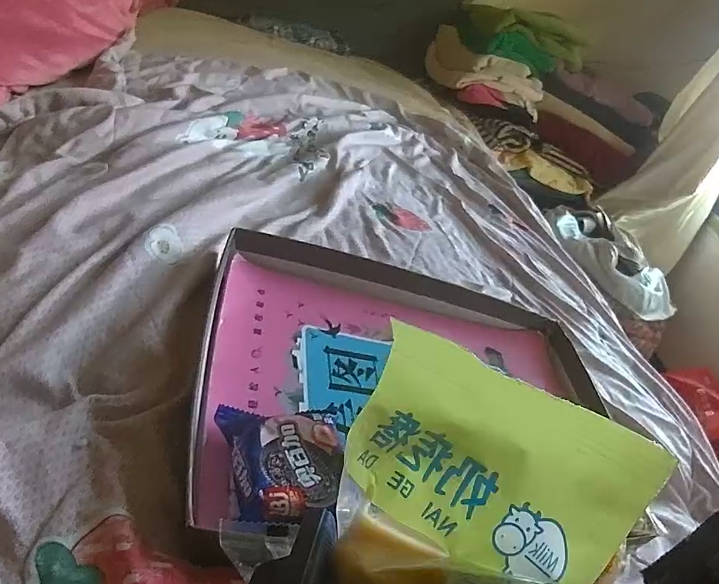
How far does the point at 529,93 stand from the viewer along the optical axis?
5.207ft

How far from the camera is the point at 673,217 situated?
59.94 inches

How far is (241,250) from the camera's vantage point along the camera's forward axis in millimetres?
342

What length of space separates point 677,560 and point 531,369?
237mm

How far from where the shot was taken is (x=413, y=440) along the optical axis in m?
0.096

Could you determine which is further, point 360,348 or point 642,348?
point 642,348

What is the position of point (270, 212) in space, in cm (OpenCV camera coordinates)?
(-8.1, -7.5, 43.2)

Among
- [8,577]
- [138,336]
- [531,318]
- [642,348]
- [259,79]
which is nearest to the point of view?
[8,577]

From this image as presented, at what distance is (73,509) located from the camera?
164 millimetres

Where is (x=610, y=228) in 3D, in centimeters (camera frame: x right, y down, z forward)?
(86.3, -26.0, 150.2)

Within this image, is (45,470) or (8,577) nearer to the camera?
(8,577)

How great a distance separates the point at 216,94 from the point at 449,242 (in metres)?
0.407

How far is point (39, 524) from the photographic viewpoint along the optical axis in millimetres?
150

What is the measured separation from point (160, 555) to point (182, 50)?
39.35 inches

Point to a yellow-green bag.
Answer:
(503, 482)

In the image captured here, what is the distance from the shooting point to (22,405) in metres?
0.190

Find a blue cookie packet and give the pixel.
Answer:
(275, 467)

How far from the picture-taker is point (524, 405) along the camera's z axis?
0.087 m

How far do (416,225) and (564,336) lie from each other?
219mm
